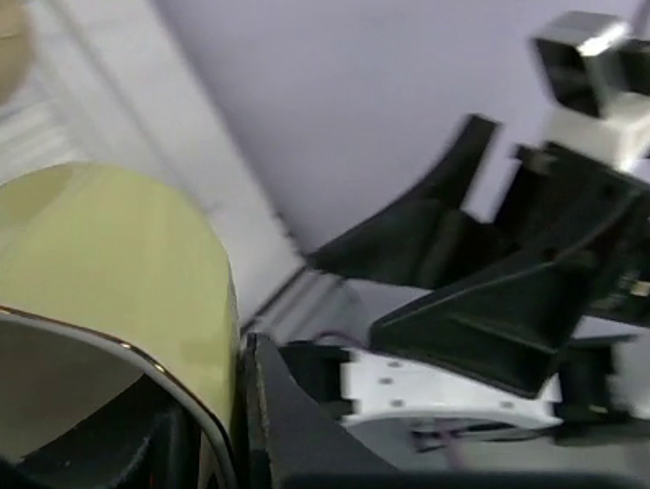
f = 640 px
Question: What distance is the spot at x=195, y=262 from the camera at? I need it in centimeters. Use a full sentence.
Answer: The depth of the spot at x=195, y=262 is 13.3 cm.

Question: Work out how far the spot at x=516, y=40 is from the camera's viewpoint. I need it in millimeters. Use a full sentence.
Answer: In camera coordinates, the spot at x=516, y=40 has a depth of 682 mm.

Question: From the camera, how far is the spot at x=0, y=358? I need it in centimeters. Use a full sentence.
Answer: The distance between the lens and the spot at x=0, y=358 is 13.8 cm.

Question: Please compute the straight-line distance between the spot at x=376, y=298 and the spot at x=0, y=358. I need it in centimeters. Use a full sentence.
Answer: In the real scene, the spot at x=376, y=298 and the spot at x=0, y=358 are separated by 78.3 cm, point to point.

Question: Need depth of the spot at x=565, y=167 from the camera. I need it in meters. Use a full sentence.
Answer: In camera coordinates, the spot at x=565, y=167 has a depth of 0.308 m.

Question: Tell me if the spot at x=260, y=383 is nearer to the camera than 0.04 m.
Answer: no

